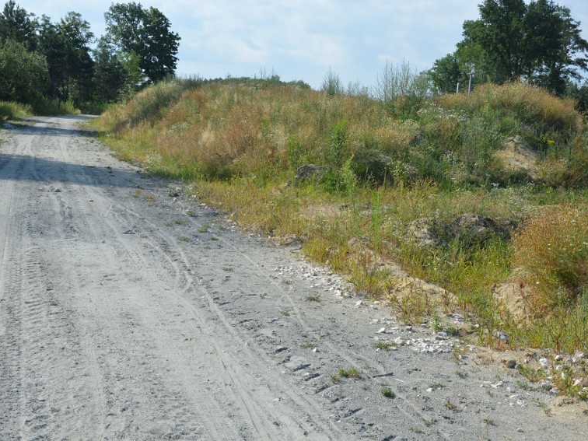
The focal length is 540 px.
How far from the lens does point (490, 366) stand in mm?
4624

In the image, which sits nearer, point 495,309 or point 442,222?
point 495,309

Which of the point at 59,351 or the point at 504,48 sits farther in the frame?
the point at 504,48

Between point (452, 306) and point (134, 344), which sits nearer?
point (134, 344)

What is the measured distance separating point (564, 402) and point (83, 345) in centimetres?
382

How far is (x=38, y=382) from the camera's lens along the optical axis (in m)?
3.90

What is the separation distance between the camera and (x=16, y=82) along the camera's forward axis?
42155 mm

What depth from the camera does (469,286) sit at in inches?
267

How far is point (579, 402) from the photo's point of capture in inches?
156

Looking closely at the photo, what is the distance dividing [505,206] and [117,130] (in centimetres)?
2122

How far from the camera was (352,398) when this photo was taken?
13.0ft

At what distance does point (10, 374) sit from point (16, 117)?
111ft

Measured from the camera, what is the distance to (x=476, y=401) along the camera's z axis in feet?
13.1

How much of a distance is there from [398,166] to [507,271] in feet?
17.6

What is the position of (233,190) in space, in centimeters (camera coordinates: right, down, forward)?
(-135, -66, 1198)

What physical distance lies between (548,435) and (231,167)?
1104 centimetres

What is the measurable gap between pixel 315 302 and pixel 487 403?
248cm

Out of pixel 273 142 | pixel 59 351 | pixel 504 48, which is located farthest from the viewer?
pixel 504 48

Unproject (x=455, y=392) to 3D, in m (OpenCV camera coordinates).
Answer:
(1.23, 1.31, 4.12)

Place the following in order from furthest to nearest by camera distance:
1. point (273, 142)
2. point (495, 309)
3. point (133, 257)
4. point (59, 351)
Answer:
point (273, 142) > point (133, 257) > point (495, 309) > point (59, 351)

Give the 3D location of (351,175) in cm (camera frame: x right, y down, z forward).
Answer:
(94, -73, 877)

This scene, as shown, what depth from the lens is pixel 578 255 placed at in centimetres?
580

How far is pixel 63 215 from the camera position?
29.8 ft
